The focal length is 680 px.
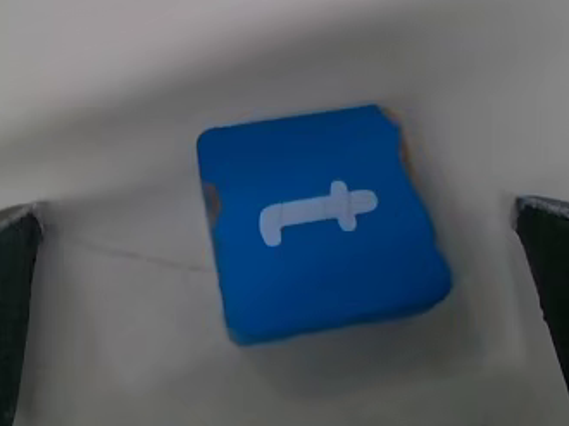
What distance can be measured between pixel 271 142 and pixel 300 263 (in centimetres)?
1.9

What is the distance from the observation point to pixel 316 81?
0.378 feet

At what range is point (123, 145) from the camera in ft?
0.353

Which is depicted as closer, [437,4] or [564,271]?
[564,271]

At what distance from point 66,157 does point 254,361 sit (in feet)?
0.142

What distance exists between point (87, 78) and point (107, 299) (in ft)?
0.124

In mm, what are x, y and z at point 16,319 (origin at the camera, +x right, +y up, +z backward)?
(-33, -13, -82)

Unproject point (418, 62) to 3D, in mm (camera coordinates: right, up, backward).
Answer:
(23, 26, -119)

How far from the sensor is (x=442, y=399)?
99 millimetres

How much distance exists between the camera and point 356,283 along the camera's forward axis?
93 millimetres

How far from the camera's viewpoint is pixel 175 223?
0.343 ft

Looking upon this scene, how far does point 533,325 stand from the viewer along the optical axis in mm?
104

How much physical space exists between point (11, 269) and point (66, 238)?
0.020 meters

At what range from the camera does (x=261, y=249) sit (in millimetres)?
93

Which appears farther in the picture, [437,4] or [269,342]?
[437,4]

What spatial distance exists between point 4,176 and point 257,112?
4.2 centimetres

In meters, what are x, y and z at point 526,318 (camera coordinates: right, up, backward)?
(0.036, -0.016, -0.105)

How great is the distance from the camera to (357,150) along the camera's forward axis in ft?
0.335

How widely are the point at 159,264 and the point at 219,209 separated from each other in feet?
0.047

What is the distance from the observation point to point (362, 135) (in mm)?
104
